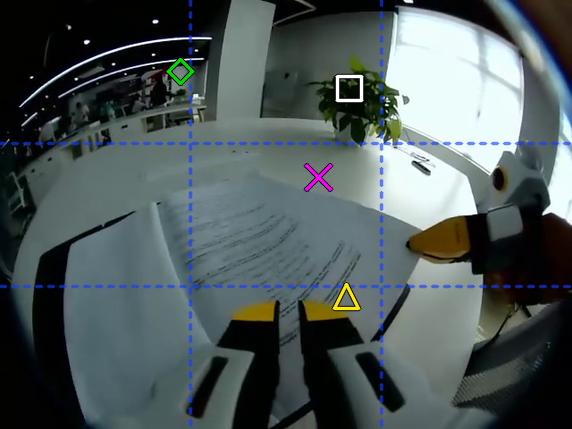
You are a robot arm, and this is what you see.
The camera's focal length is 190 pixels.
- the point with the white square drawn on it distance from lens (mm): 581
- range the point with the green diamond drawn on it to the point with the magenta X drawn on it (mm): 6547
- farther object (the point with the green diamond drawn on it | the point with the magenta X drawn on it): point with the green diamond drawn on it
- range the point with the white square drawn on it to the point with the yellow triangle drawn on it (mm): 728
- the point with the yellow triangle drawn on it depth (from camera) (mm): 157
